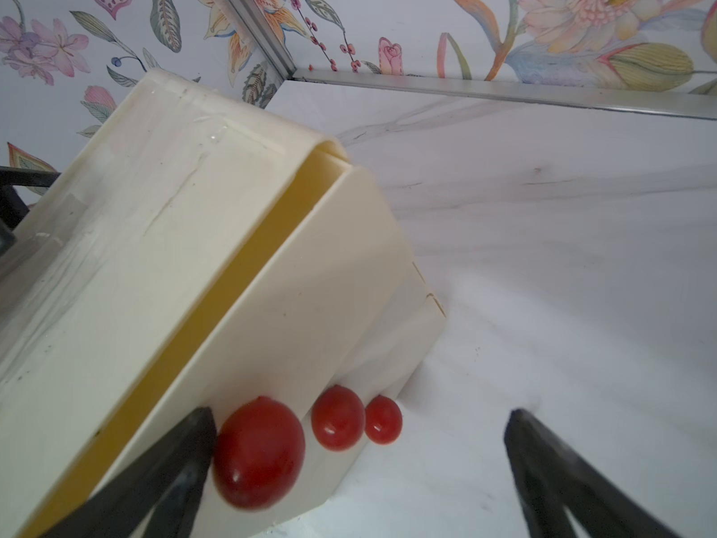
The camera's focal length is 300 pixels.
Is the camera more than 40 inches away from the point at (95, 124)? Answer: no
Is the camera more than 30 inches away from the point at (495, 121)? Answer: no
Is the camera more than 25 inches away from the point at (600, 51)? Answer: no
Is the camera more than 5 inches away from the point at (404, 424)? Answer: yes
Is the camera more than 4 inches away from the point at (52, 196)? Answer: yes
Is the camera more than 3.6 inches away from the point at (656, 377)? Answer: yes
